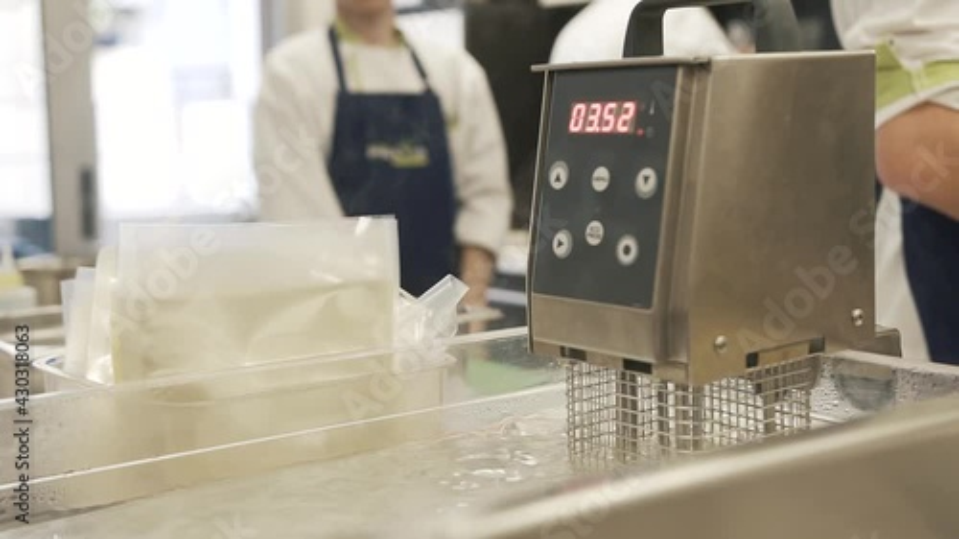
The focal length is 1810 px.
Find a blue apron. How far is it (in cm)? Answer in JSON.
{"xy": [397, 171], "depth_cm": 307.3}
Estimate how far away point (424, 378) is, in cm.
152.8
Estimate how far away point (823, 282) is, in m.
1.386
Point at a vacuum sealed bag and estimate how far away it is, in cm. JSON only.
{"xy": [250, 294], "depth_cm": 150.8}
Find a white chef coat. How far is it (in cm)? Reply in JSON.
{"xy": [373, 73], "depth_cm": 312.7}
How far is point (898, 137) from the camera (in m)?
1.805
